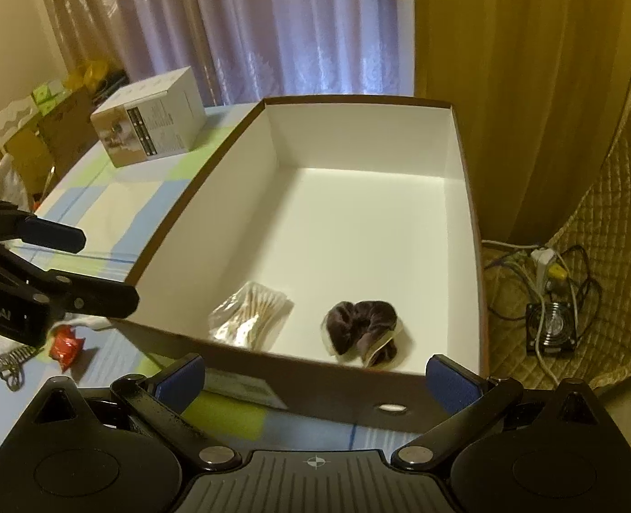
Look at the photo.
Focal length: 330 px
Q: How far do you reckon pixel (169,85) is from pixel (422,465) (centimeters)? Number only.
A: 62.7
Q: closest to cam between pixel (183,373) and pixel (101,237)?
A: pixel (183,373)
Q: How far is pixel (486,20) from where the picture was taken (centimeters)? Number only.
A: 45.6
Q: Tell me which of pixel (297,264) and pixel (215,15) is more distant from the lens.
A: pixel (215,15)
